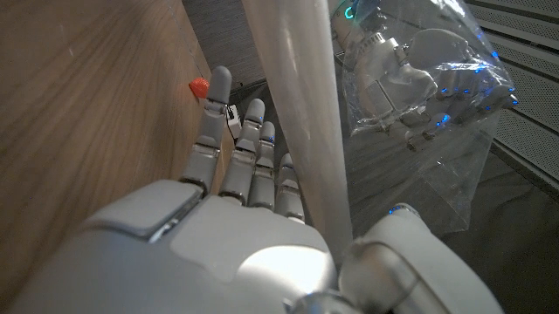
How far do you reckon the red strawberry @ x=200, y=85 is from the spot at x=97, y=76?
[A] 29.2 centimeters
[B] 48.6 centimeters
[A] 29.2 centimeters
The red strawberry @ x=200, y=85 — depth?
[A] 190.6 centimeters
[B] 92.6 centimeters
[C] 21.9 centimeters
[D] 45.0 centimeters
[D] 45.0 centimeters
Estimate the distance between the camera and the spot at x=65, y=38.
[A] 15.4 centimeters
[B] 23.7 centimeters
[A] 15.4 centimeters
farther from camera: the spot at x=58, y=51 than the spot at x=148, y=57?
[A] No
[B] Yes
[A] No
